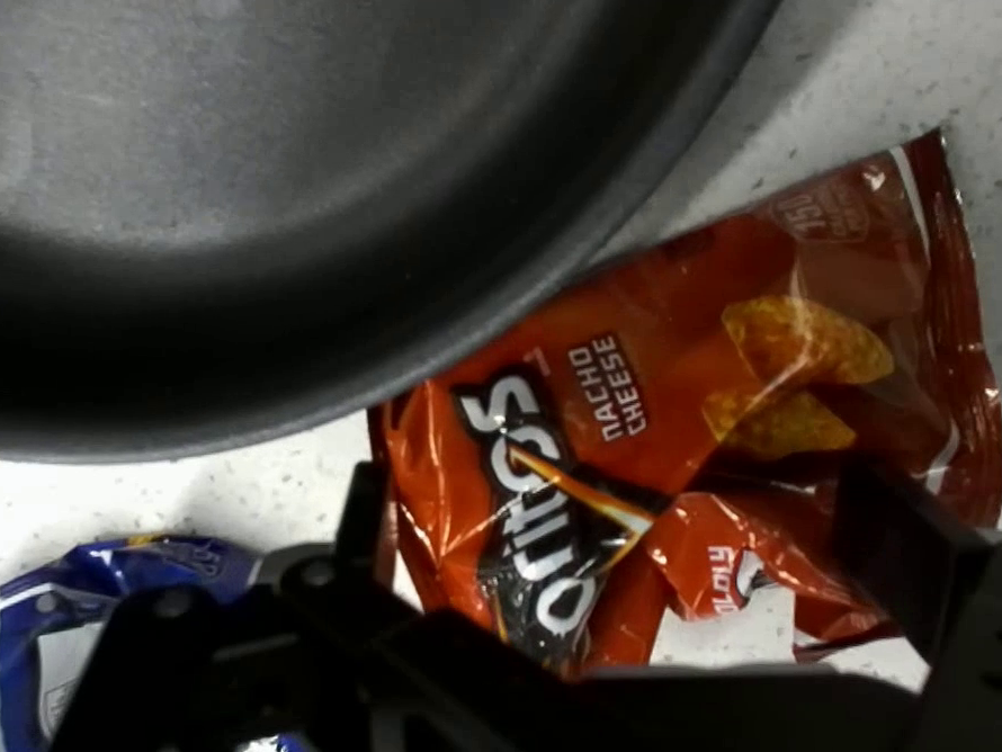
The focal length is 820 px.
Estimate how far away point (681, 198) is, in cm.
19.7
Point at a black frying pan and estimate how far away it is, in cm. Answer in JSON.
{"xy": [135, 226], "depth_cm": 20.0}
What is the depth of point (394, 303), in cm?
17.3
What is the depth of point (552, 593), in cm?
17.2
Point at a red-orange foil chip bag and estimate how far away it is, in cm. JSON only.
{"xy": [766, 350], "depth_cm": 16.4}
